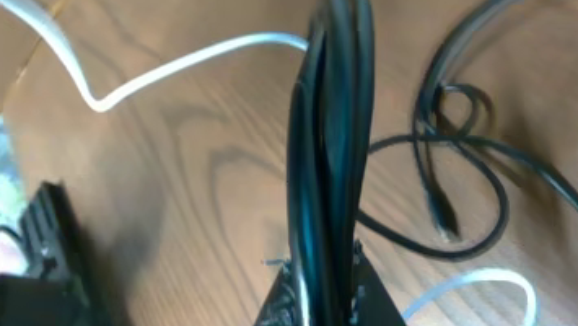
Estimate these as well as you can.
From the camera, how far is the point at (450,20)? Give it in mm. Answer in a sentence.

The range from the camera to the point at (450,20) is 333 mm.

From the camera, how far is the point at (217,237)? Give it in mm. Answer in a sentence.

The range from the camera to the point at (217,237) is 425 mm.

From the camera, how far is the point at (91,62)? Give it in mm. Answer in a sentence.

The range from the camera to the point at (91,62) is 710 mm.

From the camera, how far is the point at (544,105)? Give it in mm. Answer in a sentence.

The range from the camera to the point at (544,105) is 275 mm.

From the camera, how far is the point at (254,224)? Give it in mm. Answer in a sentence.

The range from the camera to the point at (254,224) is 400 mm.

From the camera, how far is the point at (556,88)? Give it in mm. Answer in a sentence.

The range from the camera to the point at (556,88) is 273 mm.

